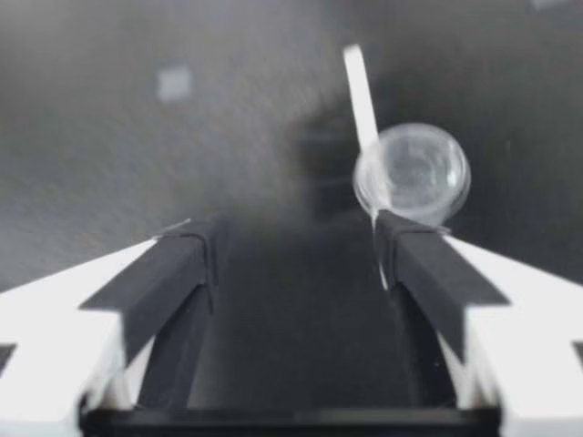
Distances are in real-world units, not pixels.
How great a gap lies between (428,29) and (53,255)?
23.1cm

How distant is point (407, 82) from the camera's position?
0.297 metres

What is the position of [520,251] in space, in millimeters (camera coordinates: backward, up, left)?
(-239, -10, -95)

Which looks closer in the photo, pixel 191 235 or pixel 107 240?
pixel 191 235

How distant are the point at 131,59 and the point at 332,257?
0.196 m

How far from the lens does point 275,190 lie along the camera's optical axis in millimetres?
284

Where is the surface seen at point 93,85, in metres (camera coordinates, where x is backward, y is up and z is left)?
(-0.358, 0.088, 0.121)

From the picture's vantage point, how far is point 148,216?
0.295m

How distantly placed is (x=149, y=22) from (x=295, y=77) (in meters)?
0.122

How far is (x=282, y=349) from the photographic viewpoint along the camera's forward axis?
0.242m

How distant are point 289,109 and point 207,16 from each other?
103mm

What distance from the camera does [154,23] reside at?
0.375 m

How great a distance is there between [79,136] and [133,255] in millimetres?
271

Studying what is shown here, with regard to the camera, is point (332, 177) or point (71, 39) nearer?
point (332, 177)

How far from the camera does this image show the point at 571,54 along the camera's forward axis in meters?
0.280

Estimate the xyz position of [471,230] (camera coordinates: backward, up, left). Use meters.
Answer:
(-0.249, -0.002, -0.078)

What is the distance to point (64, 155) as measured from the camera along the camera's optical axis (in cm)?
33.4

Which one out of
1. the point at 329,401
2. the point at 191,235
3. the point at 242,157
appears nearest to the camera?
the point at 191,235

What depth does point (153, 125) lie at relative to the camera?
0.327 meters

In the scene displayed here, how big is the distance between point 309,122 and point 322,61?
0.139 feet

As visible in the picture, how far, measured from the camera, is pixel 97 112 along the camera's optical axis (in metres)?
0.345

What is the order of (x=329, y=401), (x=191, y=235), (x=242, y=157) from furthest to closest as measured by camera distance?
(x=242, y=157) > (x=329, y=401) > (x=191, y=235)
